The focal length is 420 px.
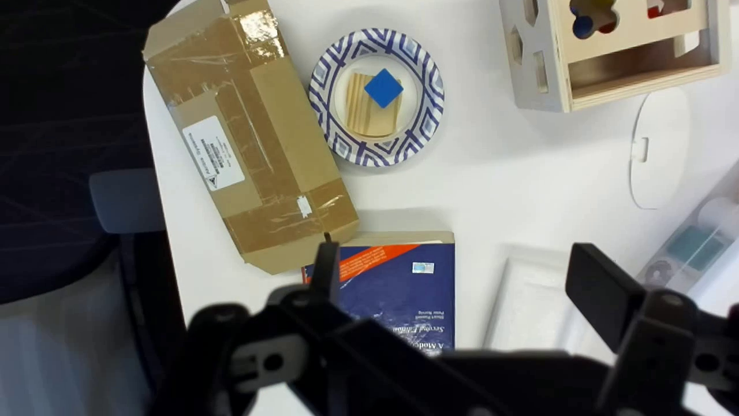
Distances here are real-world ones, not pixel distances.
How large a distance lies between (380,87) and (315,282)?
1.310 feet

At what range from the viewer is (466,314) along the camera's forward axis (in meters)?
0.578

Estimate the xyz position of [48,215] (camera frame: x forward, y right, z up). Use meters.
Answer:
(1.316, -1.006, -0.019)

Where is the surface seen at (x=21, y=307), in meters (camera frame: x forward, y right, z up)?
(0.577, -0.478, -0.133)

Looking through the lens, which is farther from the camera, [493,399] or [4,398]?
[4,398]

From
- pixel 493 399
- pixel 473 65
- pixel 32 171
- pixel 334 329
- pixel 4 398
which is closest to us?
pixel 493 399

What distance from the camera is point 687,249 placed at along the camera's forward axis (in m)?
0.487

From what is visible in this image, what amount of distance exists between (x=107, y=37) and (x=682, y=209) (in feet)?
4.520

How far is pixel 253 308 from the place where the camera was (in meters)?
0.585

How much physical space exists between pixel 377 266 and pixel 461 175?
154 mm

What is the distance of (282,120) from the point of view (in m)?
0.449

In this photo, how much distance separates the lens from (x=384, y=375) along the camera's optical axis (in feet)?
0.267

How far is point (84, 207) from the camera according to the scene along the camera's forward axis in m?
1.304

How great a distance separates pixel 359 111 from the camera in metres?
0.504

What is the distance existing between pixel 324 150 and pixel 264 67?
104 millimetres

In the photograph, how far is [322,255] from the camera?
143 millimetres

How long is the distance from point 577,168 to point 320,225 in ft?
1.048

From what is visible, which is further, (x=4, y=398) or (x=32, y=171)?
(x=32, y=171)

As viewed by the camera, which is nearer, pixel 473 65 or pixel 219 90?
pixel 219 90

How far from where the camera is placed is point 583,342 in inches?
22.09

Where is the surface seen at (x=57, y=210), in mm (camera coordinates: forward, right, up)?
(1310, -975, -3)

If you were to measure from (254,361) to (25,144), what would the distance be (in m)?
1.546

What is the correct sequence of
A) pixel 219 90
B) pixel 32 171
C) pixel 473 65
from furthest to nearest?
pixel 32 171 → pixel 473 65 → pixel 219 90
